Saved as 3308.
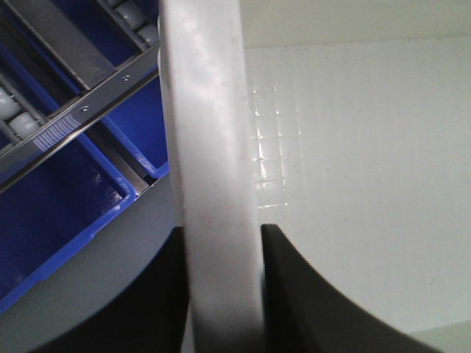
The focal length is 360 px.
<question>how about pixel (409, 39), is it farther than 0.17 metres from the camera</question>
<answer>yep</answer>
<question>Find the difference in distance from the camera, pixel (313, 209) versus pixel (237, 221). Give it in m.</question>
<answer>0.207</answer>
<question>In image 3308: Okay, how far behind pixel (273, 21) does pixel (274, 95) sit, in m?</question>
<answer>0.044</answer>
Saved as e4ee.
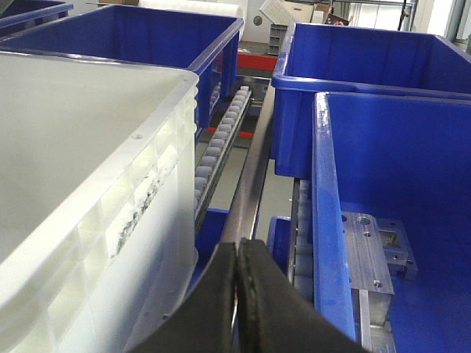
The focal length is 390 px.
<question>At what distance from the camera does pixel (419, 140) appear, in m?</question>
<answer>0.537</answer>
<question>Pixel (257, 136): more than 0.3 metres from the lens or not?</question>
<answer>yep</answer>
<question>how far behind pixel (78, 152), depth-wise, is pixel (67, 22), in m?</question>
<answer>0.376</answer>
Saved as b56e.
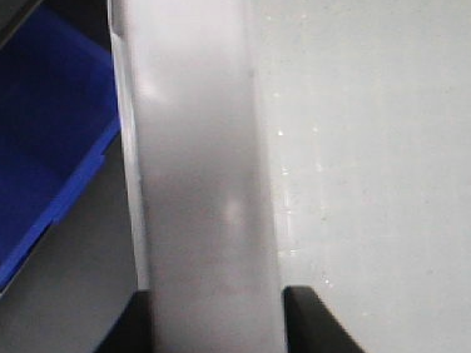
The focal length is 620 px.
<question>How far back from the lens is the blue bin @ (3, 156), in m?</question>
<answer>0.962</answer>
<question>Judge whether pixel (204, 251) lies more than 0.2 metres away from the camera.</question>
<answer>nope</answer>
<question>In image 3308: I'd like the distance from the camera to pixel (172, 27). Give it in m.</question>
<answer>0.087</answer>
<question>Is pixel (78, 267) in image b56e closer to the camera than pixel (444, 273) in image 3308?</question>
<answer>nope</answer>
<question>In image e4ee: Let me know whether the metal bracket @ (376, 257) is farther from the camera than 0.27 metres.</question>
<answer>yep</answer>
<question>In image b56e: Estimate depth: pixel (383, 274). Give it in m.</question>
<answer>0.293</answer>
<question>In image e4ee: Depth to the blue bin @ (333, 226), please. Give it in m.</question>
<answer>0.278</answer>
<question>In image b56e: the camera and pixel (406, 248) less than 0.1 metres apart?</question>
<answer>nope</answer>
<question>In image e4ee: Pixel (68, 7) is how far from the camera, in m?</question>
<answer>1.001</answer>
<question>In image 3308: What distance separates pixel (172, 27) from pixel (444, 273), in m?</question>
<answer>0.329</answer>
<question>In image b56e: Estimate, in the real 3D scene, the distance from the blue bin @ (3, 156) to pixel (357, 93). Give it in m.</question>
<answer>0.788</answer>
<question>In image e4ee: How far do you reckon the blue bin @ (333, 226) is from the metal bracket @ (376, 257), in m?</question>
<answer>0.173</answer>
